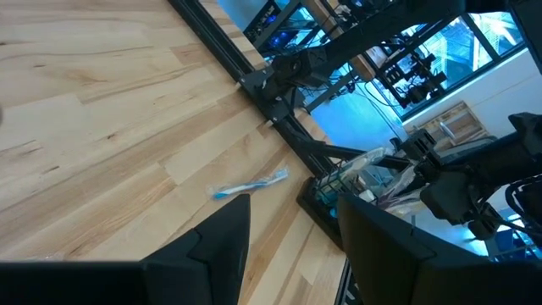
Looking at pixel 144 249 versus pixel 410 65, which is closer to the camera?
pixel 144 249

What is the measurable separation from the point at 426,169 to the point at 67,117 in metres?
0.501

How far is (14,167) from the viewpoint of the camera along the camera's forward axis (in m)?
0.268

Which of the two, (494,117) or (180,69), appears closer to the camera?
(180,69)

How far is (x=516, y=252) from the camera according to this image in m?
3.377

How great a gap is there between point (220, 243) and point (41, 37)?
0.445 metres

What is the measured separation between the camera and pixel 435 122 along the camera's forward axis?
384.0 cm

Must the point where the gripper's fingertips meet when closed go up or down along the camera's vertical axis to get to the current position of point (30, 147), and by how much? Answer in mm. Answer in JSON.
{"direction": "up", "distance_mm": 27}

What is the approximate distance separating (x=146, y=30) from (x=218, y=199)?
34.2 cm

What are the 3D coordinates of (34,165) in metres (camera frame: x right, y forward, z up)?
(-0.245, 0.279, -0.011)

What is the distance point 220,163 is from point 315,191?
8.40 inches

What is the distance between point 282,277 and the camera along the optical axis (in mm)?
421

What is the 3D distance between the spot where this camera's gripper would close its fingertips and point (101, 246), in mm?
267

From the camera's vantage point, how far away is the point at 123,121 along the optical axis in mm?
374

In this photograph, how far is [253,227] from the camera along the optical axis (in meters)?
0.434

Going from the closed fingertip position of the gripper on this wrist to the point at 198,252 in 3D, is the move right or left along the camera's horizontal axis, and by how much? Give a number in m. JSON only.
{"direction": "left", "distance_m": 0.027}

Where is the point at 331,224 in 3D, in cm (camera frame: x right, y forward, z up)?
(11.8, 55.2, -13.9)

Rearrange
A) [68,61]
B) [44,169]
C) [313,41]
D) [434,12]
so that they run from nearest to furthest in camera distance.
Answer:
[44,169] < [68,61] < [434,12] < [313,41]

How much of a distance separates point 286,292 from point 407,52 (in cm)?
217.8

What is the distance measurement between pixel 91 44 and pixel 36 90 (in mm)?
122

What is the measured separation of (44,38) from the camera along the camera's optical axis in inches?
14.05

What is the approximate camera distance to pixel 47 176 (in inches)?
11.10

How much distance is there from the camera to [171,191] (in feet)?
1.213

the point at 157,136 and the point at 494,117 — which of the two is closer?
the point at 157,136

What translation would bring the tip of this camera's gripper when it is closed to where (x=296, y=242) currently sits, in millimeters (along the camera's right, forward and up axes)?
(32, 373, -135)

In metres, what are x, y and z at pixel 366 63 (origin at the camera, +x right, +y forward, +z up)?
(0.580, 1.696, 0.565)

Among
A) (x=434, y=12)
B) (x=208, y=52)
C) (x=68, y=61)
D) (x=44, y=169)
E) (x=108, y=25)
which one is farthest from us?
(x=208, y=52)
